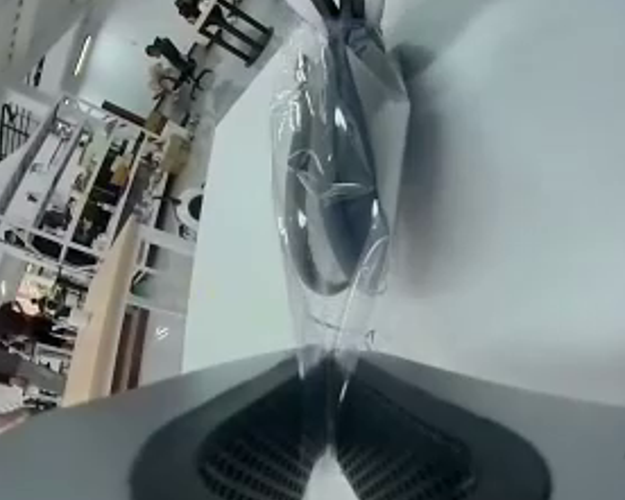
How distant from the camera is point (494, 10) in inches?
7.56

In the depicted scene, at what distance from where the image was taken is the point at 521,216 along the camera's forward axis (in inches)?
6.18

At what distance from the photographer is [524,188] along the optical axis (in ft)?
0.519

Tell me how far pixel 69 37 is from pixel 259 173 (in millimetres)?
6092

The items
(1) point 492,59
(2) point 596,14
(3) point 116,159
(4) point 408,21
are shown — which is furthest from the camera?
(3) point 116,159

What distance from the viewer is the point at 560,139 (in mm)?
146

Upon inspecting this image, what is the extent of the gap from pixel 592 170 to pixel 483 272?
0.241 ft

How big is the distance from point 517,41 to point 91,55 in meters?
6.204

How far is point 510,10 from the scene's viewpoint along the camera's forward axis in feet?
0.592

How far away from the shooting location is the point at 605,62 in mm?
128

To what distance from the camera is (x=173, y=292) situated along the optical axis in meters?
2.978

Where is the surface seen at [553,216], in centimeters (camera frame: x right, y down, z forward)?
(11.5, -1.2, 14.3)

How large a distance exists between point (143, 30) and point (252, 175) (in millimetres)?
5813

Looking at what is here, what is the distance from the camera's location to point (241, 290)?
1.257 feet

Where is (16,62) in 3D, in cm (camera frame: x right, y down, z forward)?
(-384.1, -221.4, 315.0)

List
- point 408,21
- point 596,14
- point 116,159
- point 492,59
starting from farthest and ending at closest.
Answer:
point 116,159 → point 408,21 → point 492,59 → point 596,14

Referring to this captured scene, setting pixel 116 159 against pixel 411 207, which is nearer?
pixel 411 207

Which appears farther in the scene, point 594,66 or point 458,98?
point 458,98

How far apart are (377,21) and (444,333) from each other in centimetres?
20.5

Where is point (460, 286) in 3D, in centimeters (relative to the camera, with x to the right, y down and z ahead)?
(7.8, 2.1, 17.6)

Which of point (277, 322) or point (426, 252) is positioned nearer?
point (426, 252)

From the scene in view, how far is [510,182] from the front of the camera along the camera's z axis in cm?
16.5

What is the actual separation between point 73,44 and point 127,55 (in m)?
0.917
